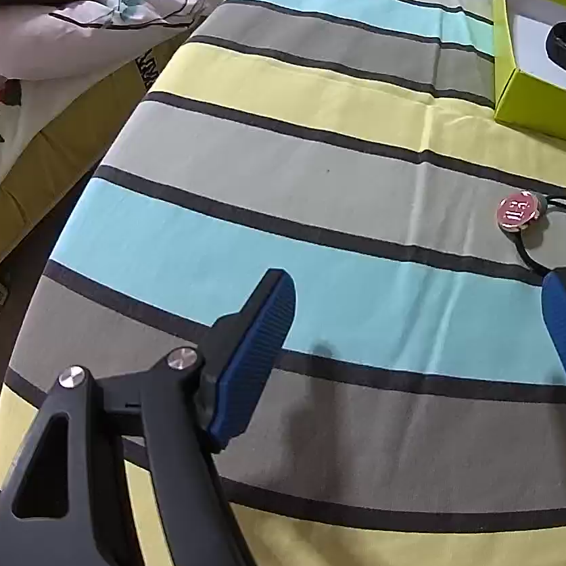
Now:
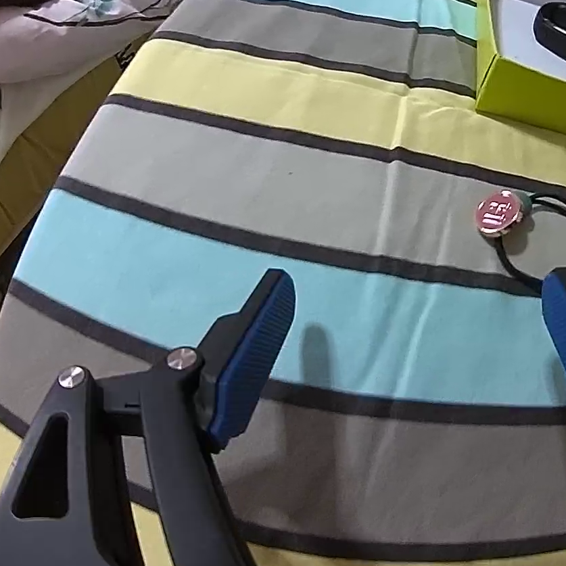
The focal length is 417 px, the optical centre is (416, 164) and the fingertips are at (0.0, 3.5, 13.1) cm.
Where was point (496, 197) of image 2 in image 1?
[516, 197]
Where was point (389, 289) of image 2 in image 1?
[421, 276]
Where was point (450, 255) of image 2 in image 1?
[475, 247]
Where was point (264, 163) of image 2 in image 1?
[300, 162]
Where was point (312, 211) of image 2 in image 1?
[347, 206]
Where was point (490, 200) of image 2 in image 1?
[511, 199]
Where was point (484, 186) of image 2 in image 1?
[503, 187]
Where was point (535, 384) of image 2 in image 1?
[553, 365]
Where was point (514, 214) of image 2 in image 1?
[532, 212]
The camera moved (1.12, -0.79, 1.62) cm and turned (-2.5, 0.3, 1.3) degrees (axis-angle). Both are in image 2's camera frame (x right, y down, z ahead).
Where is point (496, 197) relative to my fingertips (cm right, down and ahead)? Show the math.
Match in image 1: (516, 197)
Lens distortion: small
Corrected for the turn = (516, 197) rotated by (2.5, -0.3, -1.3) degrees = (514, 176)
Disparity in y = 176 - 197 = -21 px
Pixels from centre = 176 - 164 = 12 px
Depth = (focal length * move down - pixels from centre * move ahead) / disparity = (417 * (-0.79) - 12 * 1.62) / (-21) = (-329.43 - 19.44) / (-21) = -348.87 / (-21) = 16.6 cm
Right of the camera = (x - centre x) * depth / focal length = (496 - 416) * 16.6 / 417 = 3.2 cm
Down from the camera = (y - centre y) * depth / focal length = (197 - 164) * 16.6 / 417 = 1.3 cm
From the fingertips = (right, down, depth) - fingertips = (3.2, 1.3, 16.6) - (0.0, 3.5, 13.1) = (3.2, -2.2, 3.5) cm
Between the fingers? no
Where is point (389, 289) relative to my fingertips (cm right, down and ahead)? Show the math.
Match in image 1: (421, 276)
Lens distortion: small
Corrected for the turn = (421, 276) rotated by (2.5, -0.3, -1.3) degrees = (421, 257)
Disparity in x = 421 - 389 = 32 px
Pixels from centre = 421 - 416 = 5 px
Depth = (focal length * move right - pixels from centre * move ahead) / disparity = (417 * 1.12 - 5 * 1.62) / 32 = (467.04 - 8.1) / 32 = 458.94 / 32 = 14.3 cm
Right of the camera = (x - centre x) * depth / focal length = (389 - 416) * 14.3 / 417 = -0.9 cm
Down from the camera = (y - centre y) * depth / focal length = (289 - 164) * 14.3 / 417 = 4.3 cm
From the fingertips = (right, down, depth) - fingertips = (-0.9, 4.3, 14.3) - (0.0, 3.5, 13.1) = (-0.9, 0.8, 1.2) cm
Between the fingers? maybe
